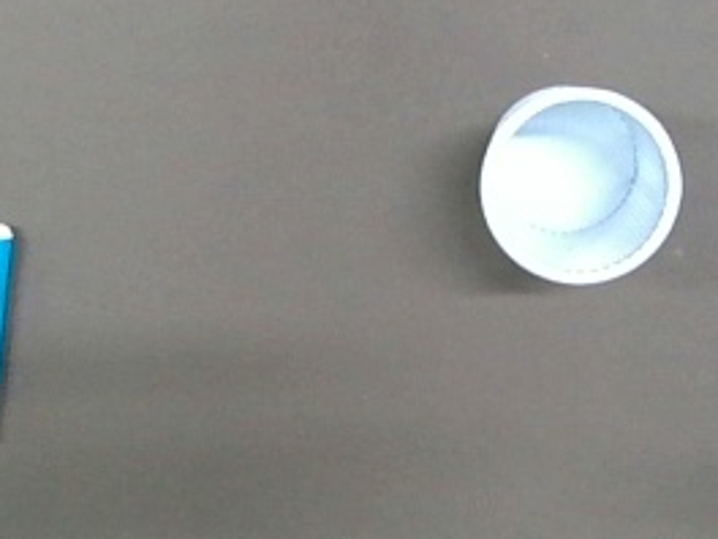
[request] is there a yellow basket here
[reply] No.
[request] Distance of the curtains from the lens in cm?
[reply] Curtains not visible.
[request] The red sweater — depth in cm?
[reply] Can't see any red sweater.
